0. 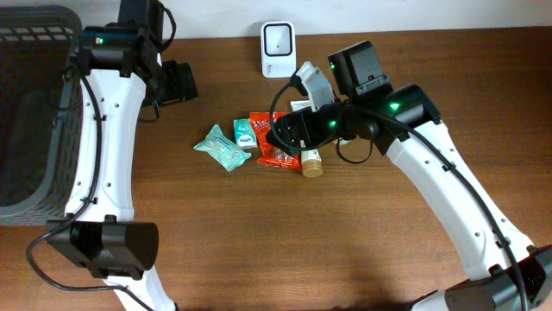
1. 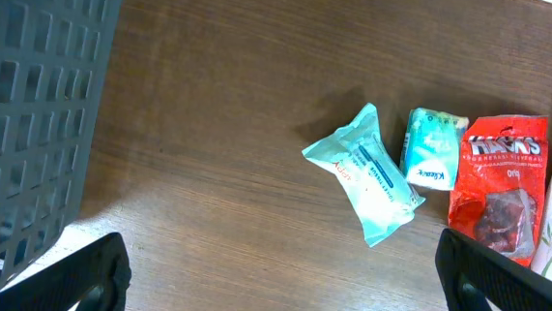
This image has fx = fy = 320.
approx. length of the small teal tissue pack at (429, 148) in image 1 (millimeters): 76
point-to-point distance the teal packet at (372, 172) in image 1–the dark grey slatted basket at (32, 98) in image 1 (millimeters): 283
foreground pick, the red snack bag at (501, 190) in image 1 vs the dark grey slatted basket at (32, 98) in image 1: dark grey slatted basket
